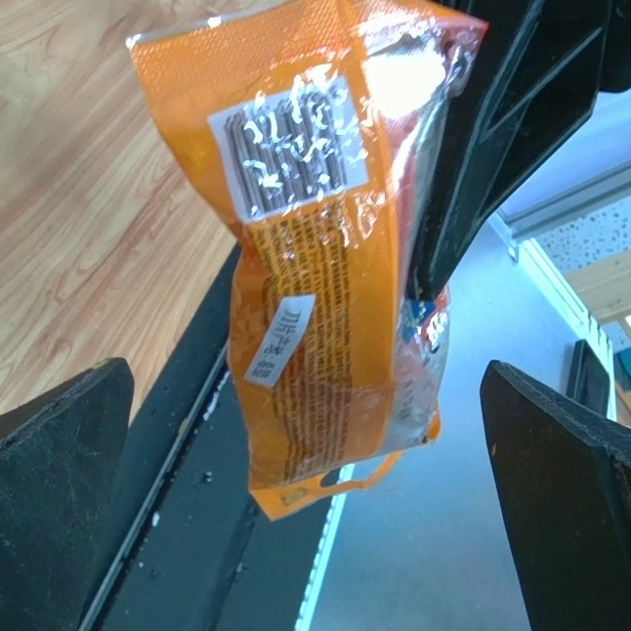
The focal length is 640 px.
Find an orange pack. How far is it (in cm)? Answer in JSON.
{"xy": [297, 89], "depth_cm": 10.5}
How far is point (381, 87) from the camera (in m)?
0.111
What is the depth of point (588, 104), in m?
0.169
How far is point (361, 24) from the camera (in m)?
0.108
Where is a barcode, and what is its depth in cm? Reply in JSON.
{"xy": [288, 133], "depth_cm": 10.6}
